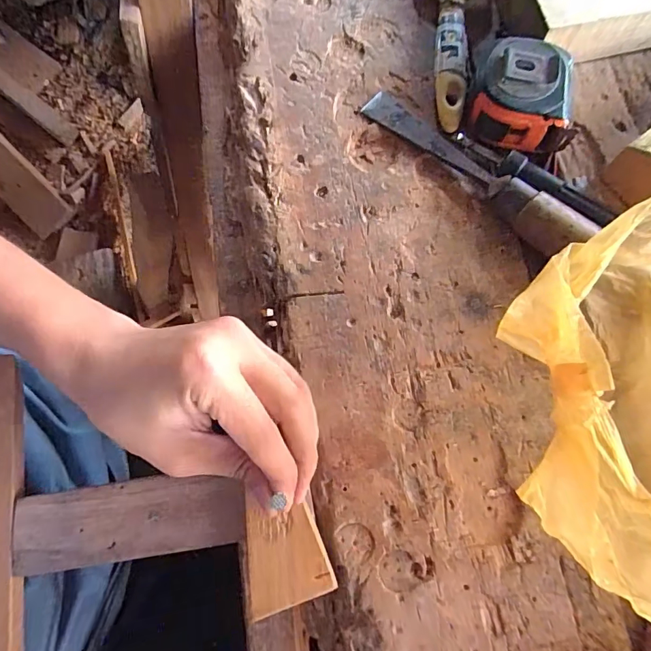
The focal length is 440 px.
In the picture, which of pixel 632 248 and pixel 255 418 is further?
pixel 632 248

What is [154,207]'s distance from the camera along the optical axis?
2.634 feet

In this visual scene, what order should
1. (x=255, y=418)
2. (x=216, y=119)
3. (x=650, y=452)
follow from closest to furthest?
(x=255, y=418) < (x=650, y=452) < (x=216, y=119)

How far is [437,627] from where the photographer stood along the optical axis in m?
0.231

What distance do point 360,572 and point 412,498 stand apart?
47mm

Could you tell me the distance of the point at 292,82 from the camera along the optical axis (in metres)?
0.314

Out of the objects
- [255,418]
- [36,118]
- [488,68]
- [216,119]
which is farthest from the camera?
[36,118]

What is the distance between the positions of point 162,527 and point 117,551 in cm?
2.7

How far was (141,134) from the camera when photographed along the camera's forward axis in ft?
3.594

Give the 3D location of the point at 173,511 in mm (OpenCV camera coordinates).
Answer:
(-81, 100, 237)

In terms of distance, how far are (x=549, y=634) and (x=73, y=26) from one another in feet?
4.970

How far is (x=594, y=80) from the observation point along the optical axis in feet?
1.033

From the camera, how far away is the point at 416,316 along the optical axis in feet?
0.900

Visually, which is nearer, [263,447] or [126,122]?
[263,447]

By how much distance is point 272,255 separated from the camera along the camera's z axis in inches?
11.13

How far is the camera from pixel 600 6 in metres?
0.281

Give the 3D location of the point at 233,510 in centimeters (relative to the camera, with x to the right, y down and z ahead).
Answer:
(-4.9, 9.9, 23.7)

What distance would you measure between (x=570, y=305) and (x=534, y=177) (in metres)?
0.126

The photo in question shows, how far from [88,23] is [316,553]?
141.2 centimetres

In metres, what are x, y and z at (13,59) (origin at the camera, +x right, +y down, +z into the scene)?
(-0.758, -0.647, 1.076)

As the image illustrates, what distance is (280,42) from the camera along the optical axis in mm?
322

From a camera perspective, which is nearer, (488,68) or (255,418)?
(255,418)

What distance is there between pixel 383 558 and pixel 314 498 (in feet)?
0.160
